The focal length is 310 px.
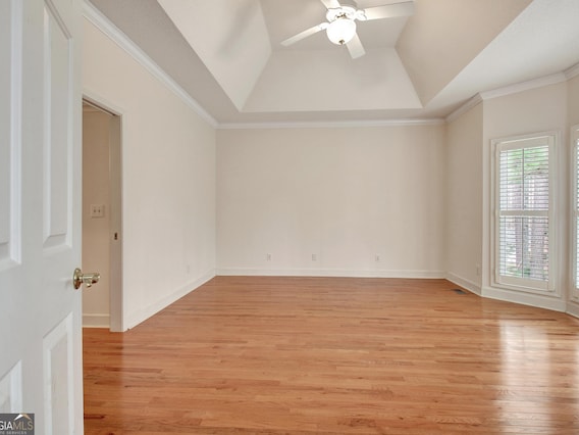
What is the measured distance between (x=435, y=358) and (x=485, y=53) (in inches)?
118

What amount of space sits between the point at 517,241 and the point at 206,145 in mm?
4829

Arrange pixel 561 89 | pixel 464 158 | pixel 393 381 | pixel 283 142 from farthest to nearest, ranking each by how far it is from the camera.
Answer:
pixel 283 142
pixel 464 158
pixel 561 89
pixel 393 381

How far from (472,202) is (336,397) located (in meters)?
3.84

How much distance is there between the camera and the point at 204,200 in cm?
526

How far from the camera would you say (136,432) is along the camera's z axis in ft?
5.50

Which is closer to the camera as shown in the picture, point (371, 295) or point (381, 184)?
point (371, 295)

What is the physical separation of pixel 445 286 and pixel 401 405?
139 inches

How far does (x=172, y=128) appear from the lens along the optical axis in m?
4.01

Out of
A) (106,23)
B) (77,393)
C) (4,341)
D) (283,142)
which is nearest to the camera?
(4,341)

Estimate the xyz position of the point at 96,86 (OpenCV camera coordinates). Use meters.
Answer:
(-1.58, -1.07, 2.59)

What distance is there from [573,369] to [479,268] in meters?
2.23

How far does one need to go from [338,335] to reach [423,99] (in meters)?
3.69

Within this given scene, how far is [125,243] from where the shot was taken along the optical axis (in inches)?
119

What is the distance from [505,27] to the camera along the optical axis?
8.86ft

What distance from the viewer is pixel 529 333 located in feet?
9.76

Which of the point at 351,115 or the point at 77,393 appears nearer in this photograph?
the point at 77,393

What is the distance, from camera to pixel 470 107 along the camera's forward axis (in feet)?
15.1

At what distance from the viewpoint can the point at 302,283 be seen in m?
5.11

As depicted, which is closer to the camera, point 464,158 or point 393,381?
point 393,381

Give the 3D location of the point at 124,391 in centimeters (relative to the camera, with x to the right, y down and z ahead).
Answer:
(-107, 113, 205)

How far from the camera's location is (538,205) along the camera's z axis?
3805mm

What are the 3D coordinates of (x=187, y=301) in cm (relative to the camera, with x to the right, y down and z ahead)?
(-133, 109, 409)
